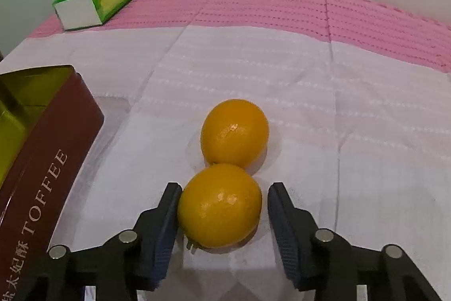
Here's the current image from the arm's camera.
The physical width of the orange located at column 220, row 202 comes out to 36 millimetres.
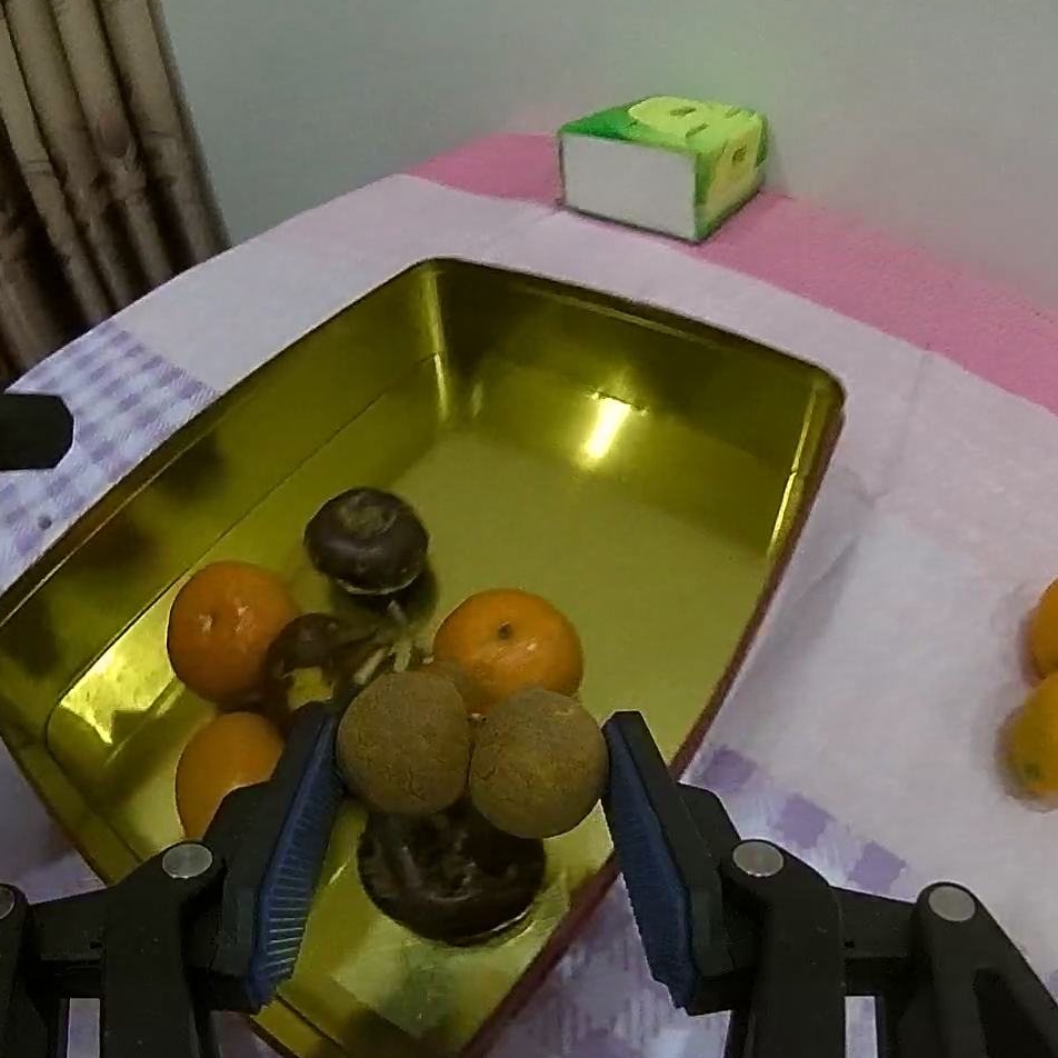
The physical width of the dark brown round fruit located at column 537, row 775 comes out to 22 millimetres.
